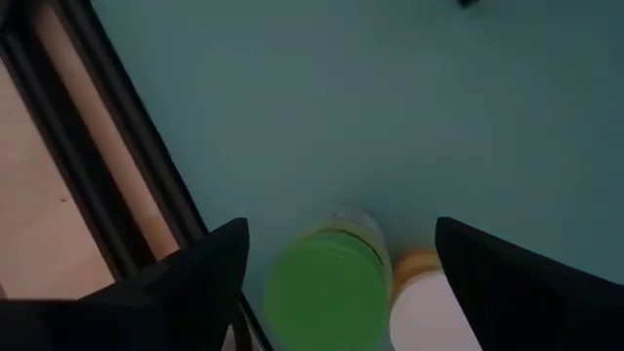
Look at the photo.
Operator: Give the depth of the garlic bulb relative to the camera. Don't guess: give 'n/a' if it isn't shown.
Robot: n/a
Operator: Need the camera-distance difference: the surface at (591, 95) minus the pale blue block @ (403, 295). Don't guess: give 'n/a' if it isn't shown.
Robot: n/a
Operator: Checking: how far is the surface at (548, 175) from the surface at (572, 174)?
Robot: Approx. 0.5in.
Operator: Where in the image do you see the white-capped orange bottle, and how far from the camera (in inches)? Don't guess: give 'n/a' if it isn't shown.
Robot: (429, 301), 6.0in
